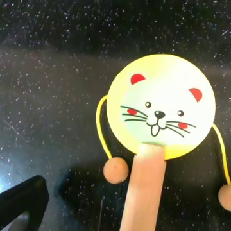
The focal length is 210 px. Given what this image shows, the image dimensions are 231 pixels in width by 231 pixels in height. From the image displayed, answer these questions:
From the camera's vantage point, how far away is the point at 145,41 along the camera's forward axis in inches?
4.26

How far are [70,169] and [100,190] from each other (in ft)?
0.060

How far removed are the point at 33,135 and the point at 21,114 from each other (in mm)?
13

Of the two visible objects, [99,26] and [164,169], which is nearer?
[164,169]

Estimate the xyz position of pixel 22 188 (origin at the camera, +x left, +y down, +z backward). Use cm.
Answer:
(3.6, 2.9, -8.8)

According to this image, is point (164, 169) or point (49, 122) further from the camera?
point (49, 122)

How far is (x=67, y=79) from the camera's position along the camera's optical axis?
0.374ft

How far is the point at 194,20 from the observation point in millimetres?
105

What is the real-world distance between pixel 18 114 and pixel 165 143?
0.077 m

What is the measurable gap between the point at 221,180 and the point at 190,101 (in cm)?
4.1

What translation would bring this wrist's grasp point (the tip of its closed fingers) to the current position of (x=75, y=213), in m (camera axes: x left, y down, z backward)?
(0.034, 0.016, -0.007)

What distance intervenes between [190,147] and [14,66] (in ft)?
0.328

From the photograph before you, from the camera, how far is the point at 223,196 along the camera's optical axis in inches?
3.39

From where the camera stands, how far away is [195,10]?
0.345 feet

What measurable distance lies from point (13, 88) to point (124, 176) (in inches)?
2.93

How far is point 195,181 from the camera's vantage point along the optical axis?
96mm

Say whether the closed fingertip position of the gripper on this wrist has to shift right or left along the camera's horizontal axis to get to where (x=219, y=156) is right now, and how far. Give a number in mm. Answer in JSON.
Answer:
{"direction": "right", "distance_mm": 35}

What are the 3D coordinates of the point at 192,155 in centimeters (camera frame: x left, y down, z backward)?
(-3.7, 1.9, -9.7)

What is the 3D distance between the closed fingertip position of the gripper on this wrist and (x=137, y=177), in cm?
1.2

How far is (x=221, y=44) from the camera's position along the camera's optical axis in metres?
0.101

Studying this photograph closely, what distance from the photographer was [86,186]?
106mm

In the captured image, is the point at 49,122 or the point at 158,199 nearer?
the point at 158,199

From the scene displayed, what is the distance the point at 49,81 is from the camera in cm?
11.6

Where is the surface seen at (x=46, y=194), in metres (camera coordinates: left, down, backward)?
(0.031, 0.036, -0.101)
